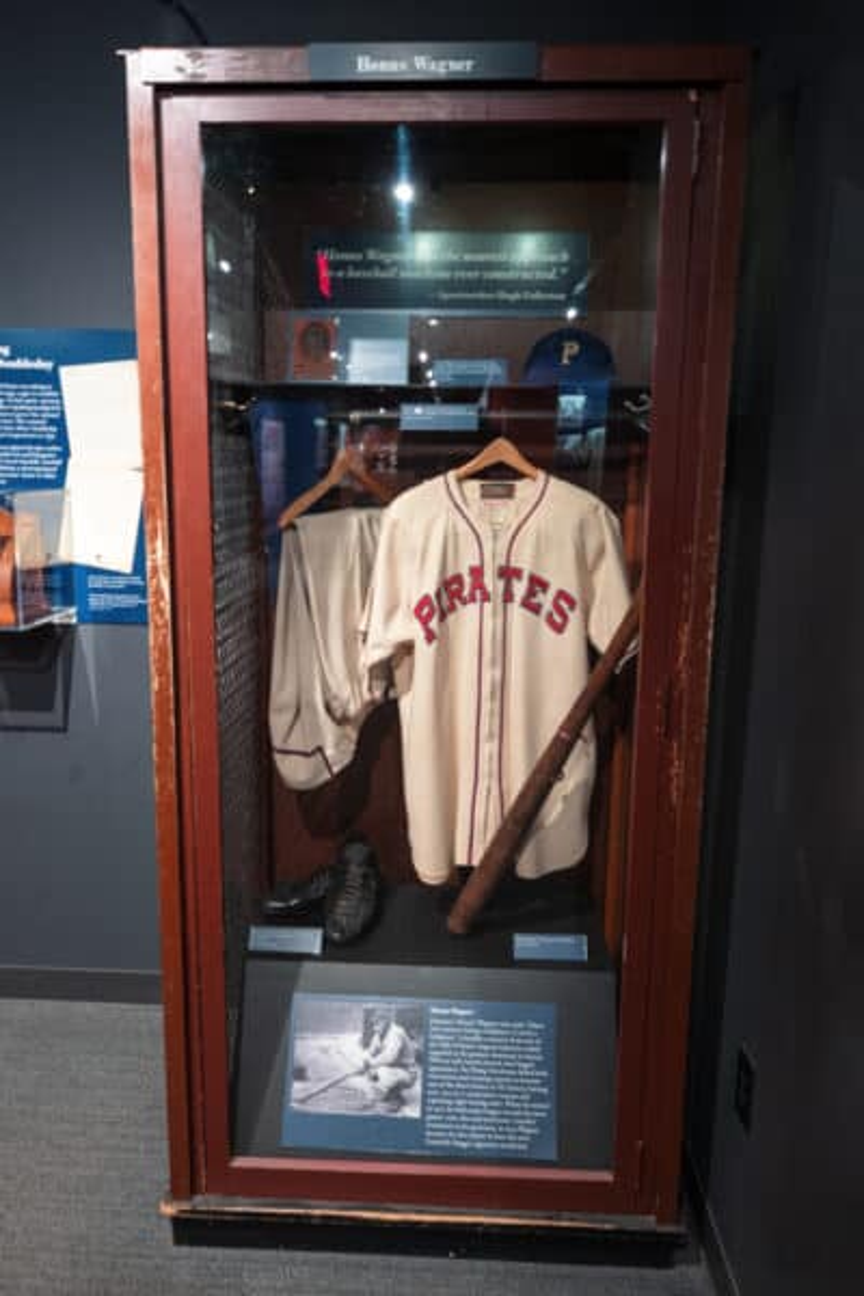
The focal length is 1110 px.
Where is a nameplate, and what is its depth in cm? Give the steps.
Position in the image: (424, 61)
Opposite edges: (309, 63), (538, 59)
Apparent size = sqrt((538 - 309)**2 + (63 - 59)**2) = 229 px
True size ~ 35.4 cm
Depth = focal length * true size / apparent size = 1110 * 35.4 / 229 = 171.6 cm
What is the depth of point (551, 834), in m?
2.159
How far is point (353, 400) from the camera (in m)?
2.170
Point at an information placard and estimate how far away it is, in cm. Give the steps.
Position in the image: (422, 1076)
Opposite edges: (286, 1070), (556, 1085)
Apparent size = sqrt((556 - 286)**2 + (1085 - 1070)**2) = 270 px
True size ~ 50.4 cm
Depth = focal length * true size / apparent size = 1110 * 50.4 / 270 = 207.2 cm
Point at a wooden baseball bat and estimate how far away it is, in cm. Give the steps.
Position in the image: (538, 780)
Opposite edges: (452, 932), (638, 590)
Apparent size = sqrt((638 - 452)**2 + (932 - 590)**2) = 389 px
True size ~ 74.8 cm
Depth = focal length * true size / apparent size = 1110 * 74.8 / 389 = 213.4 cm
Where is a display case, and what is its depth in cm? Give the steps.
Position in the image: (430, 616)
Opposite edges: (430, 1221), (439, 46)
Apparent size = sqrt((439 - 430)**2 + (1221 - 46)**2) = 1175 px
True size ~ 218.0 cm
Depth = focal length * true size / apparent size = 1110 * 218.0 / 1175 = 205.9 cm
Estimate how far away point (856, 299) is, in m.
1.579
